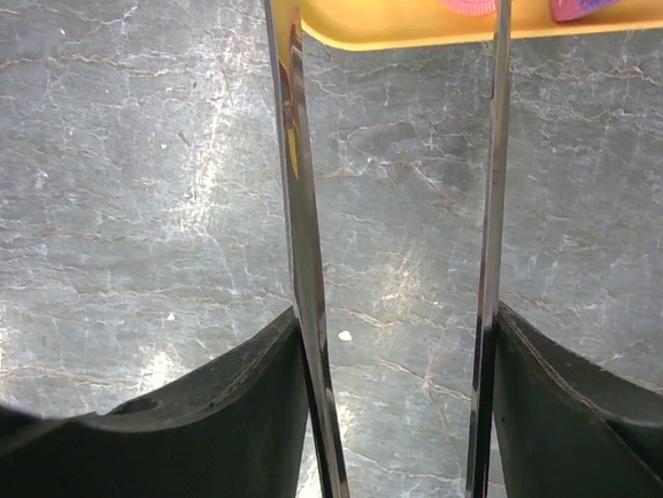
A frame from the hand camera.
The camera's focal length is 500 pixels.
Query: Which border of the image, right or left, is nearer to the pink macaron at (470, 1)?
Result: Right
Query: If the camera turned away from the pink macaron at (470, 1) by mistake, from which edge of the view would the pink macaron at (470, 1) leave, left or right?
Result: Right
